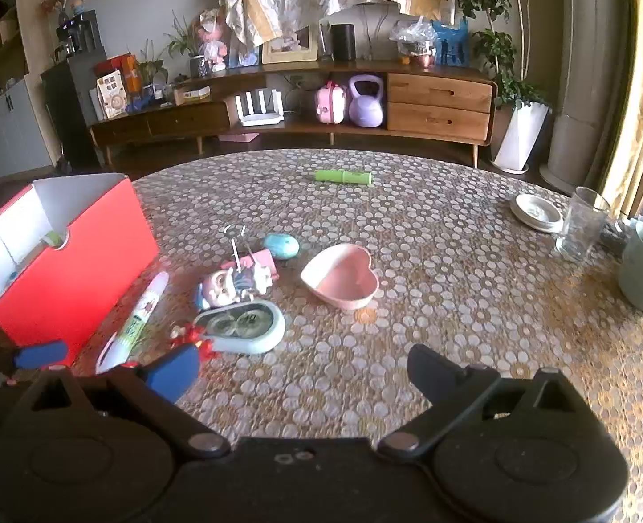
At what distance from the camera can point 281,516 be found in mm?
39

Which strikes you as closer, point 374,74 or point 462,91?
point 462,91

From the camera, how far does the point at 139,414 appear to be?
63 mm

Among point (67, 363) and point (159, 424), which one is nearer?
point (159, 424)

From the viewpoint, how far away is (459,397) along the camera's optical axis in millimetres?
72

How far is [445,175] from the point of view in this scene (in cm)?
47.4

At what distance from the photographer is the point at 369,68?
136.8 centimetres

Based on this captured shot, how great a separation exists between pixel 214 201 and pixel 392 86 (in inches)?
48.83

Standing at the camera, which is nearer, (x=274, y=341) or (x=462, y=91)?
(x=274, y=341)

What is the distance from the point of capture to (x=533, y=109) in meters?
1.218

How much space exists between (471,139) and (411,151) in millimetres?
353

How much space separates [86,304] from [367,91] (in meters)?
1.554

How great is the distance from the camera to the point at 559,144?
1.282 m

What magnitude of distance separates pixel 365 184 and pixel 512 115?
1.295 meters

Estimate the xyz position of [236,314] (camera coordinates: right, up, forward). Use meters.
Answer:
(-0.073, -0.045, 0.277)

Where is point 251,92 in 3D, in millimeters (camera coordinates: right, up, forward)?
(-382, 944, 1657)

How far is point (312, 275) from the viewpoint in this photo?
0.310 metres

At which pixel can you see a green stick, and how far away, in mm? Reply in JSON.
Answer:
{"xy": [343, 176], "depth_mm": 455}
